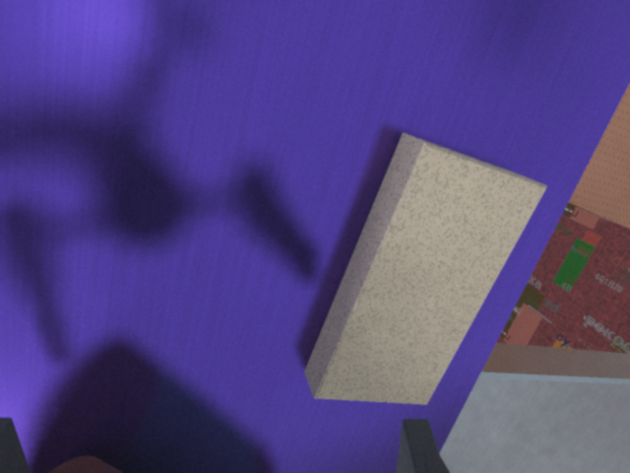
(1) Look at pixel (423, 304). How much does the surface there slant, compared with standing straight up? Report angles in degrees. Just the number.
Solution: 90
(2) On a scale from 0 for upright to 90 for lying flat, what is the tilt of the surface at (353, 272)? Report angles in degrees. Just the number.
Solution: 0
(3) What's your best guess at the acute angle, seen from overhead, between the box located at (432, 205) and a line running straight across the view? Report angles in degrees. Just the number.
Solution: 70
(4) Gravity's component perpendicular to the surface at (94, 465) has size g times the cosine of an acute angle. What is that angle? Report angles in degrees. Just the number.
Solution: 90
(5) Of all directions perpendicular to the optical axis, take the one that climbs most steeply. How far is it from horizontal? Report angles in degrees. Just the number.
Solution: 30
